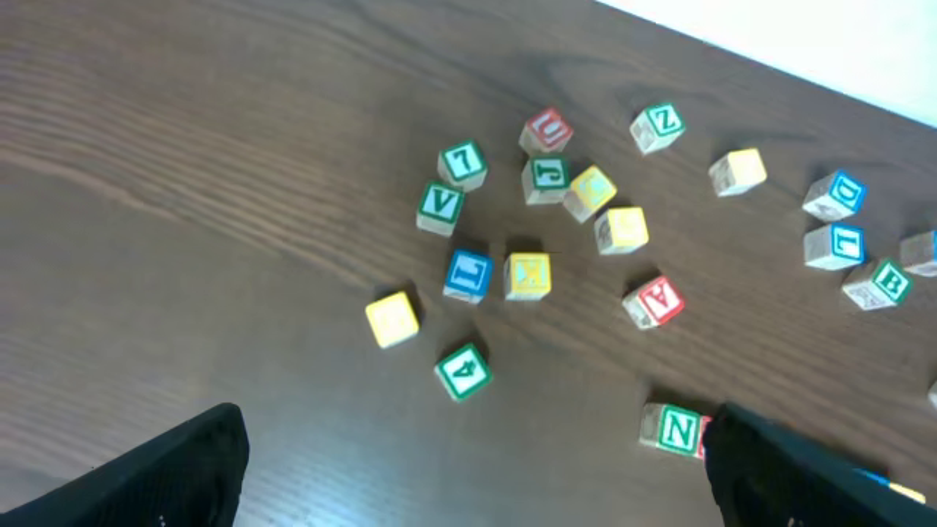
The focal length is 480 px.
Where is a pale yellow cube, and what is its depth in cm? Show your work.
Pixel: (529, 283)
Edges: (528, 253), (528, 299)
Size in pixels = 299 - 253 = 46 px
Actual size ≈ 3.4 cm
Depth = focal length × actual size / size in pixels = 480 × 3.4 / 46 = 35.5 cm
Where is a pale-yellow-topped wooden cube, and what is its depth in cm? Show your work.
Pixel: (622, 234)
Edges: (595, 232), (646, 228)
Size in pixels = √((646 - 595)² + (232 - 228)²) = 51 px
Actual size ≈ 4.1 cm
Depth = focal length × actual size / size in pixels = 480 × 4.1 / 51 = 38.6 cm
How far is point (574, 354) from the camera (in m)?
0.380
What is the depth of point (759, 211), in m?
0.435
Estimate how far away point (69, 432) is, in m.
0.322
